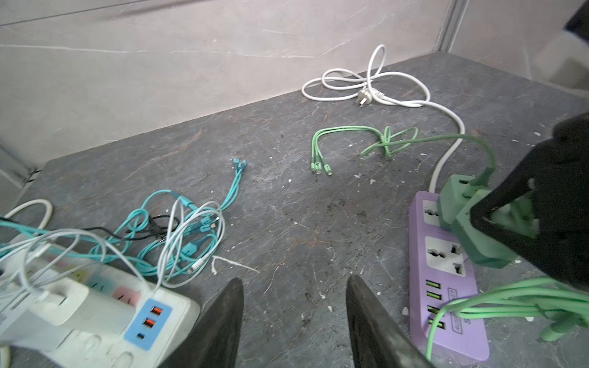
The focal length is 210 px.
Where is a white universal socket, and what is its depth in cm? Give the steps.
Location: (446, 261)
Endpoints: (442, 271), (449, 241)
Size in pixels = sqrt((449 - 442)^2 + (271 - 241)^2) = 31 px
True size ≈ 3.3 cm
Distance from the camera = focal length * true size / size in pixels = 210 * 3.3 / 31 = 22.4 cm
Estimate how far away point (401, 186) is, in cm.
31.6
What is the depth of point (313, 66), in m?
0.580
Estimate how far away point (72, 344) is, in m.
0.194
